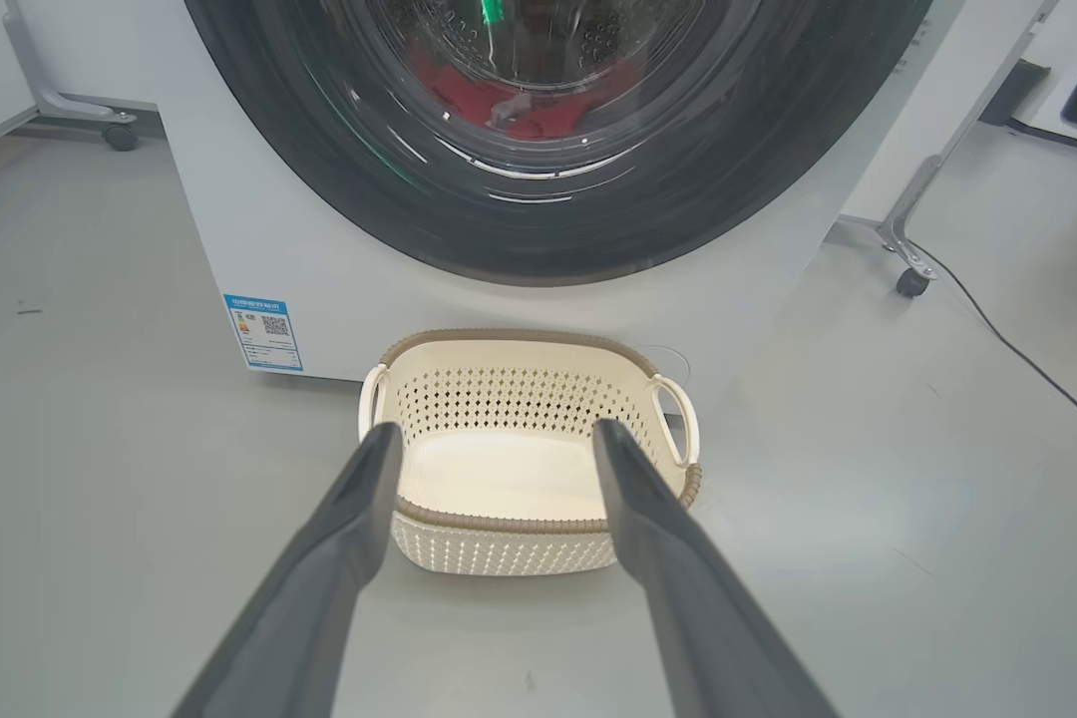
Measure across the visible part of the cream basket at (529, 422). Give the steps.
Actual size ≈ 20.2 cm
Edges: (529, 330), (529, 575)
Size in pixels = 575 - 330 = 245 px
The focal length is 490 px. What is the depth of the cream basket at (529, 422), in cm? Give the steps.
Depth = focal length · actual size / size in pixels = 490 · 20.2 / 245 = 40.4 cm
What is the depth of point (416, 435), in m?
0.469
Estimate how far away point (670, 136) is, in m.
0.333
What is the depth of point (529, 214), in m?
0.343
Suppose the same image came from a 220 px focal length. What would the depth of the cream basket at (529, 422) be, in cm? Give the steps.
Depth = focal length · actual size / size in pixels = 220 · 20.2 / 245 = 18.1 cm
